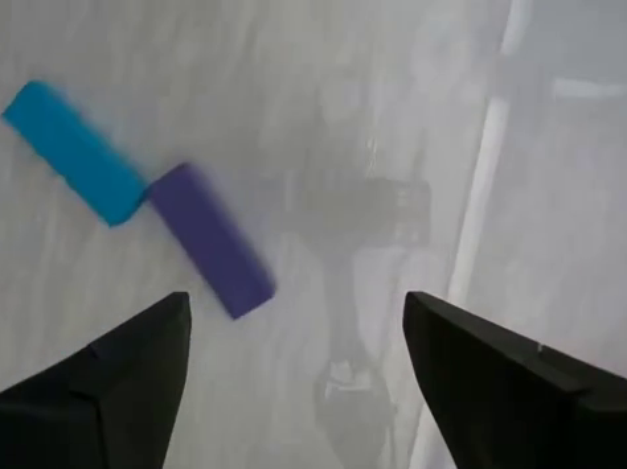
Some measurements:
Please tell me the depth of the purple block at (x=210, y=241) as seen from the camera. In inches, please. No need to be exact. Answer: 8in
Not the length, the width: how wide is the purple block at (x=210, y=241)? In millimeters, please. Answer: 27mm
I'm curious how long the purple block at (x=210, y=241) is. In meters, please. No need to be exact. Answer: 0.08m
